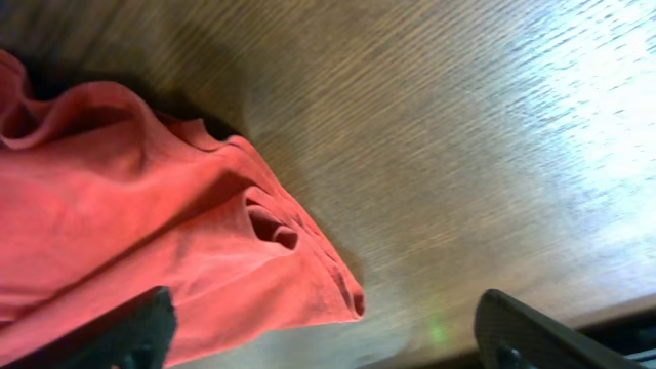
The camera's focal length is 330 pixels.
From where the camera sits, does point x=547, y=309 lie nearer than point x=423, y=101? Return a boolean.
false
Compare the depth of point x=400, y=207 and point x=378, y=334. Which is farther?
point x=378, y=334
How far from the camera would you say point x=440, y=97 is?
approximately 141 millimetres
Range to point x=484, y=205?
approximately 172 millimetres
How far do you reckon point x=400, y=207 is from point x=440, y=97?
approximately 62 millimetres
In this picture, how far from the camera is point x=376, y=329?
approximately 246 millimetres
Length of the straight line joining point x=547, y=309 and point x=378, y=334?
approximately 116 millimetres
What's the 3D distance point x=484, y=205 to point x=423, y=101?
approximately 68 millimetres
